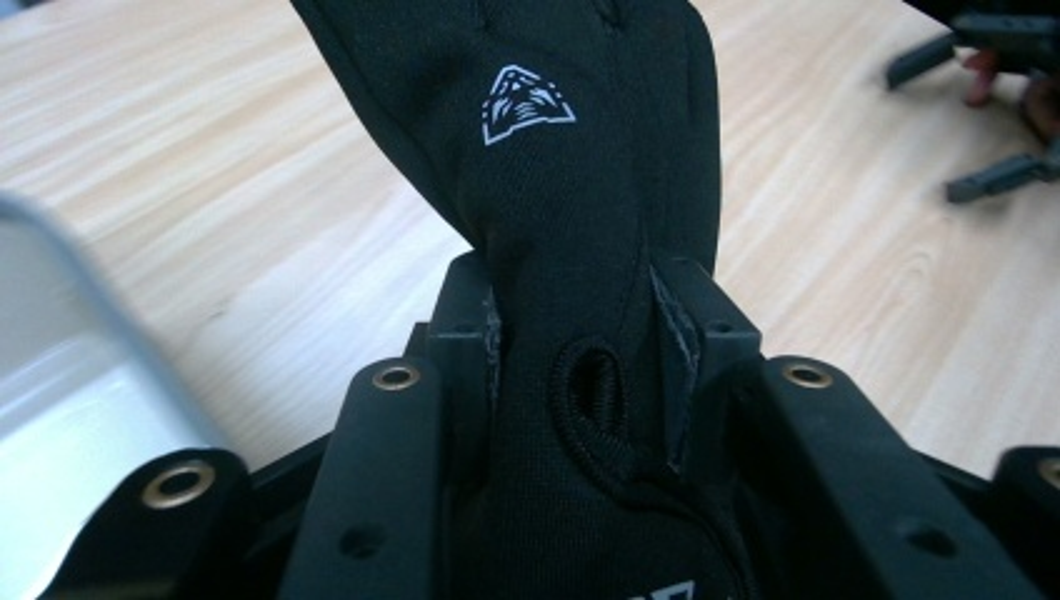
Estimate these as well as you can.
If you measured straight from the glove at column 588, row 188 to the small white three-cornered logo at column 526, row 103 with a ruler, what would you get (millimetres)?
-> 20 mm
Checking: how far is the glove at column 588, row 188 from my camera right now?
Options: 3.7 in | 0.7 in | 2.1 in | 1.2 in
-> 3.7 in
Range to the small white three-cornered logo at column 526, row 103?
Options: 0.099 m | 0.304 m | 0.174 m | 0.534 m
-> 0.099 m
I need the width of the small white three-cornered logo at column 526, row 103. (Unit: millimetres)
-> 15 mm
